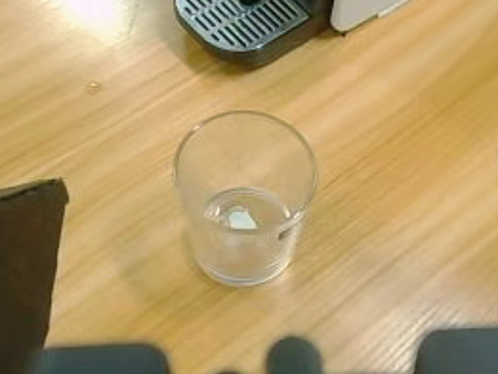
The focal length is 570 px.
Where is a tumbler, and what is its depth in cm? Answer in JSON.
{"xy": [245, 199], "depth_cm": 36.0}
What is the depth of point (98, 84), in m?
0.398
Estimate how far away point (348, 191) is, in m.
0.376
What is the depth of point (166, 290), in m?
0.336
